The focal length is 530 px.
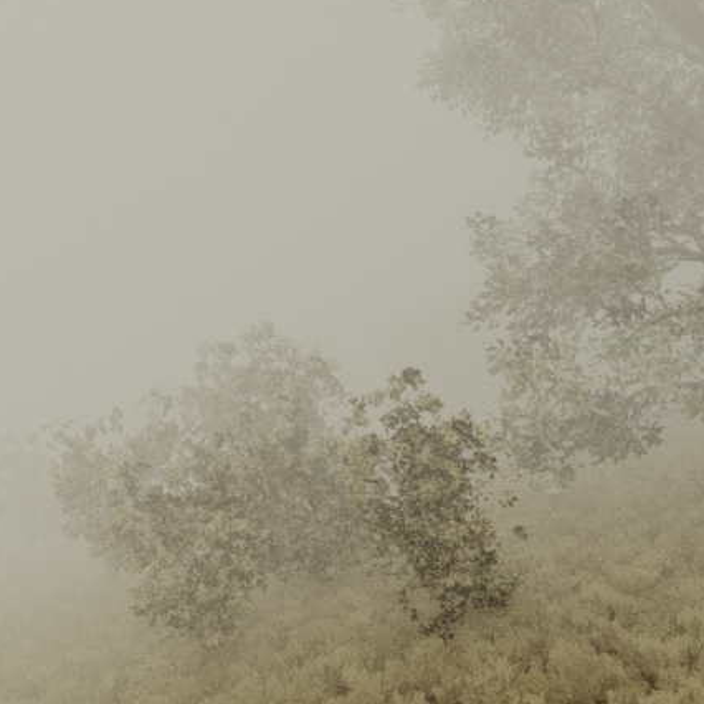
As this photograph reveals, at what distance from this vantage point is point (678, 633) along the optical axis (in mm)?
7908

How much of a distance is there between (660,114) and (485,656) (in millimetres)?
12860

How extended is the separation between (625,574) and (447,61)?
12373mm

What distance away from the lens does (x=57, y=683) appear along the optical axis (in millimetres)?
8873

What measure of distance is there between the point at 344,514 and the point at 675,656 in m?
6.62

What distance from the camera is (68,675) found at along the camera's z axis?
9.15 m

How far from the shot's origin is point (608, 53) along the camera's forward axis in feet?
51.5

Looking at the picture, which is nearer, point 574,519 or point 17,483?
point 574,519

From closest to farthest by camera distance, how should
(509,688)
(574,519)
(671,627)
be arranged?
(509,688)
(671,627)
(574,519)

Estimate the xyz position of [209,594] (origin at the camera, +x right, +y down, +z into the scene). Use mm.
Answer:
(-2602, 4409, 8818)

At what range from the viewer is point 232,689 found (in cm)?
744

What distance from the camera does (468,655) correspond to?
7727 millimetres

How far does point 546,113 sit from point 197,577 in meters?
14.2

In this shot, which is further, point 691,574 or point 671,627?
point 691,574

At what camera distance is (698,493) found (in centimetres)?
1415

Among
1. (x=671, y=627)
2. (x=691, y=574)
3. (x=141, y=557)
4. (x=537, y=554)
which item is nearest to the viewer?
(x=671, y=627)

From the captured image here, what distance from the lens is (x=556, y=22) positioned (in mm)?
12649

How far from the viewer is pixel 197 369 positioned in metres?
17.9

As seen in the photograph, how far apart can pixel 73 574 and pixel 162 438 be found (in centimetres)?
889

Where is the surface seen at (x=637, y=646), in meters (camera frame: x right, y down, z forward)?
(3.65, 3.90, 7.00)

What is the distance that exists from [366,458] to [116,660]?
22.3 ft
